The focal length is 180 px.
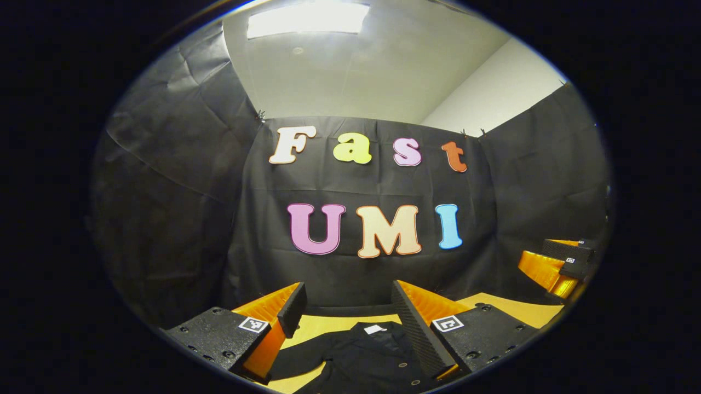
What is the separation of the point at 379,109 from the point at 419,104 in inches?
22.92

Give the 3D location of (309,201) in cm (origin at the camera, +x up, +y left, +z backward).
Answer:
(-1.3, 21.4, -89.7)

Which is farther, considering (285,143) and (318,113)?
(318,113)

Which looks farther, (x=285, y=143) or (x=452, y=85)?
(x=452, y=85)

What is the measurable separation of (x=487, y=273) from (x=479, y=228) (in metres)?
0.342

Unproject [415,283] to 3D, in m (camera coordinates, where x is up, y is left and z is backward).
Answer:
(-0.496, -0.340, -0.756)

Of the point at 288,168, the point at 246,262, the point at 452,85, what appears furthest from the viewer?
the point at 452,85

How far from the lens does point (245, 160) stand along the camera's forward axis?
91.1cm

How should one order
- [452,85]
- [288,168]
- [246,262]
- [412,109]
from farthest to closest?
[412,109] → [452,85] → [288,168] → [246,262]

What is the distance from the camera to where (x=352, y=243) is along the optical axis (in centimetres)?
82.7

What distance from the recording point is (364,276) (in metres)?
0.775

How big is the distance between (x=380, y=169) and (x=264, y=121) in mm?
938

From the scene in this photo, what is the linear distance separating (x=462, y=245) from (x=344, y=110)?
2.314 metres

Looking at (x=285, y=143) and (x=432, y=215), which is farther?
(x=285, y=143)

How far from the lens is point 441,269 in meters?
0.772

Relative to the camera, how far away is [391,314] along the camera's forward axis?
67.2 centimetres

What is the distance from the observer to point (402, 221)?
867 mm

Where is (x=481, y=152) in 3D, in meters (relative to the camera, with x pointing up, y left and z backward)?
(0.408, -1.022, -1.018)

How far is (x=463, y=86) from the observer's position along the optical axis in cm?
132.0

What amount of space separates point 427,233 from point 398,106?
6.768 feet

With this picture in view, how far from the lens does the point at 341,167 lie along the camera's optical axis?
963 mm

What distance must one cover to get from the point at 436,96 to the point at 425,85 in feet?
0.886

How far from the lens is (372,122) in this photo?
109.2 cm
